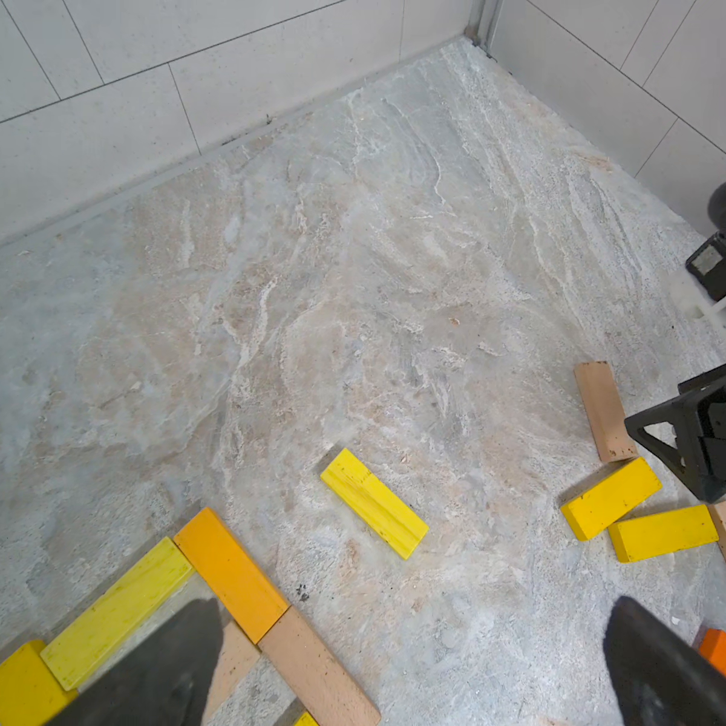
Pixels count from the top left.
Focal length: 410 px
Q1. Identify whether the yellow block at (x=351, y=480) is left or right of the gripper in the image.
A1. Left

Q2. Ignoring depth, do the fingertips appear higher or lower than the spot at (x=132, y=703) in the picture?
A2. Higher

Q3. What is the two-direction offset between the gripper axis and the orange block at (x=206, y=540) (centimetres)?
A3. 14.3 centimetres to the left; 13.1 centimetres down

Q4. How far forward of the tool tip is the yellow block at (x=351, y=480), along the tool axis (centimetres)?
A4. Approx. 18.4 centimetres

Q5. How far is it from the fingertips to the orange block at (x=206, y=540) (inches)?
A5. Approx. 9.4 inches

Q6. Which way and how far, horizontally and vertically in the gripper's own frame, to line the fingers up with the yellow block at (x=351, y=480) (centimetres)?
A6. 4.7 centimetres to the left; 11.7 centimetres down

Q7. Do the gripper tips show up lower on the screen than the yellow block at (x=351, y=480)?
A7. Yes

